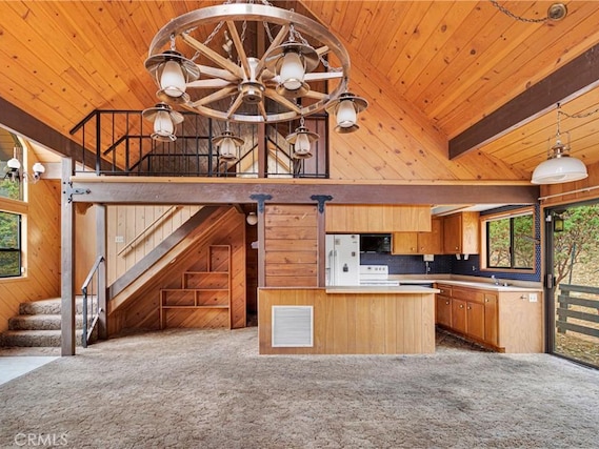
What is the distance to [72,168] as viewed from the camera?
190 inches

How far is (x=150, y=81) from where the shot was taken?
541 cm

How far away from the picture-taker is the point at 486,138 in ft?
13.0

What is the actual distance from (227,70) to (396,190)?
318cm

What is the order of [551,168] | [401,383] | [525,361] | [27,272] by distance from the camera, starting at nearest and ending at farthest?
[551,168] < [401,383] < [525,361] < [27,272]

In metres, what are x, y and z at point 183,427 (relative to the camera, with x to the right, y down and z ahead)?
(-0.90, 1.58, 2.76)

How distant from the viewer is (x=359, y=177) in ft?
15.8

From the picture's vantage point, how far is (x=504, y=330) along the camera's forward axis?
4.60 m

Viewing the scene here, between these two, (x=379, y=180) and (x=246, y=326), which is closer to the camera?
(x=379, y=180)

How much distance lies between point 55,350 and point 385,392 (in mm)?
4490

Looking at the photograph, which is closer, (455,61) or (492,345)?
(455,61)

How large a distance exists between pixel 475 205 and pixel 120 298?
18.9ft

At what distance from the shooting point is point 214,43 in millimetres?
6461

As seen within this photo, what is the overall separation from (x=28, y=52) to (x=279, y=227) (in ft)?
10.4

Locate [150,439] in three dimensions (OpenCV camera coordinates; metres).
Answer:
(-1.09, 1.57, 2.60)

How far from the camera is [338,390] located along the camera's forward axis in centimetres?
340

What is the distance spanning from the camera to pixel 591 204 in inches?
161

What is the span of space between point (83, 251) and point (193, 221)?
280 centimetres

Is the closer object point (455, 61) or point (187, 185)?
point (455, 61)

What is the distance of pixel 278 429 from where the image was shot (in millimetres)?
2699

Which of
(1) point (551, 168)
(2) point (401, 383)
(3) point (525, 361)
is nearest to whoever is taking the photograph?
(1) point (551, 168)

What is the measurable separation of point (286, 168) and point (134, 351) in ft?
11.4

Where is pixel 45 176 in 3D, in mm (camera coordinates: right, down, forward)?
(-4398, -842, 6234)
